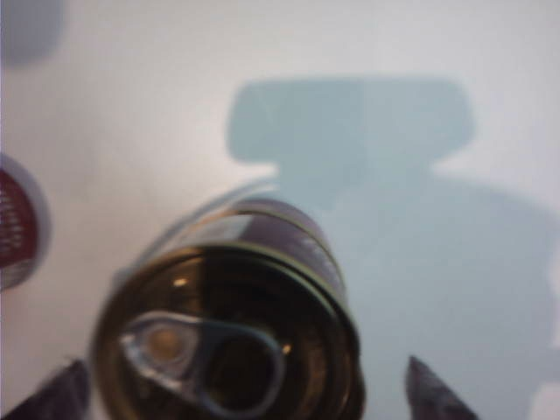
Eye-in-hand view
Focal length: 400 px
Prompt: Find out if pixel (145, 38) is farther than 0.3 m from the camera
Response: Nope.

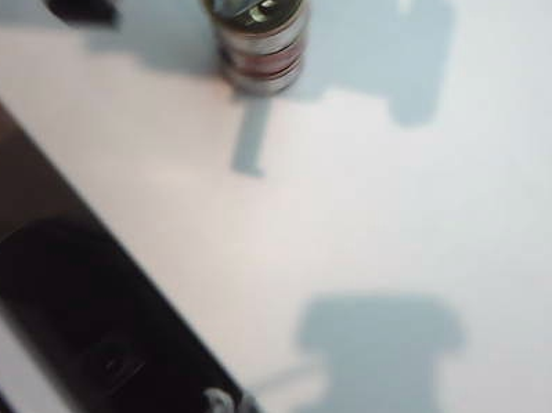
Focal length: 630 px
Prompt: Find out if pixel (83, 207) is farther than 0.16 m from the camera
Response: Yep.

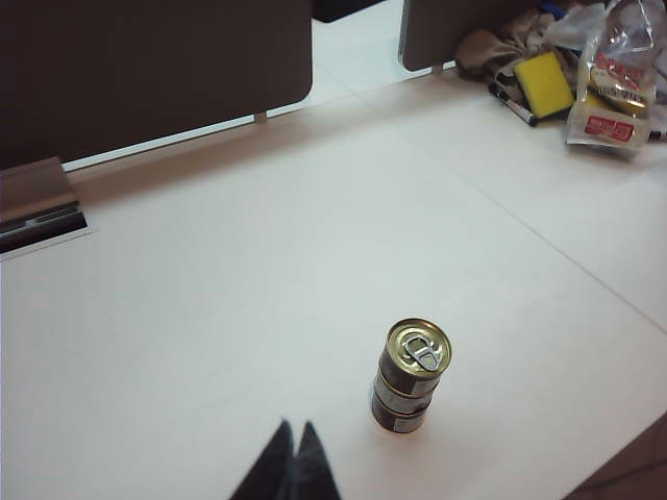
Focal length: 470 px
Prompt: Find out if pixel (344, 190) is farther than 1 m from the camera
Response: Nope.

